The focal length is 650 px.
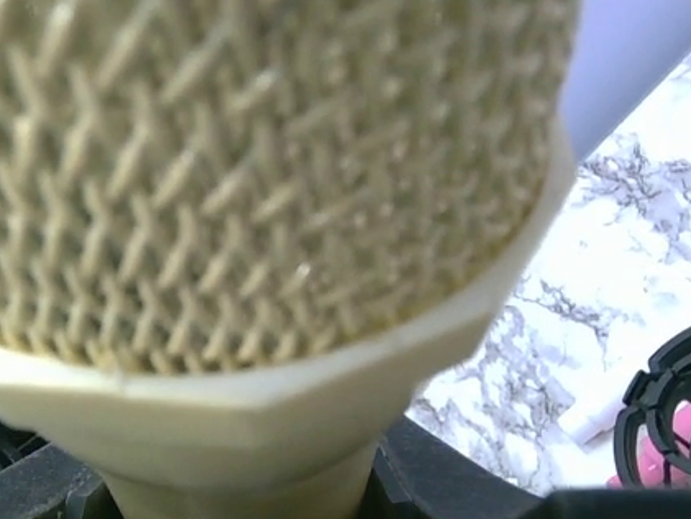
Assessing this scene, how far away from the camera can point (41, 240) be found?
5.1cm

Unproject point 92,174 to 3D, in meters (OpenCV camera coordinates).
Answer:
(-0.019, -0.006, 0.048)

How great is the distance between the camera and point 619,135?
26.42 inches

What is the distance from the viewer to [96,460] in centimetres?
6.1

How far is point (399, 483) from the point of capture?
7.9cm

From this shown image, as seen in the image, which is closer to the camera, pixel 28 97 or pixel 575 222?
pixel 28 97

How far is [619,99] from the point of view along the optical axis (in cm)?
71.8

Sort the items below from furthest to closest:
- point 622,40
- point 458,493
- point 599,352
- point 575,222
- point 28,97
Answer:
point 622,40, point 575,222, point 599,352, point 458,493, point 28,97

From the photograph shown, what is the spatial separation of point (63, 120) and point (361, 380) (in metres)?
0.034

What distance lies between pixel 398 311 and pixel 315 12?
2.7 centimetres

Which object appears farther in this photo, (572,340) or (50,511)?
(572,340)

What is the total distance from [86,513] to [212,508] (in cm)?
1.5

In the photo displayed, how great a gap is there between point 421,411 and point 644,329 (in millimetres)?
218

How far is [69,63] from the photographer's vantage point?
45 millimetres

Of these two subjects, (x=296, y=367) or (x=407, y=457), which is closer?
(x=296, y=367)

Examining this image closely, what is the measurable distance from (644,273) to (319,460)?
21.37 inches

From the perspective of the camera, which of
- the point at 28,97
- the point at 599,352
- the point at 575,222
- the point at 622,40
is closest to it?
the point at 28,97

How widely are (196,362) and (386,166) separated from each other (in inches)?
0.92

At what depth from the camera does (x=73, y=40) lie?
4.4 centimetres

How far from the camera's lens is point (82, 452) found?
6.0 cm

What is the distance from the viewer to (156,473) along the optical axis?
0.062 metres

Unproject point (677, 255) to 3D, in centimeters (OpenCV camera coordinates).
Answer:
(26.3, -0.2, 53.8)

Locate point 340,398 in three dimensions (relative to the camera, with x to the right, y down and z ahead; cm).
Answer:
(-0.1, 1.3, 6.0)
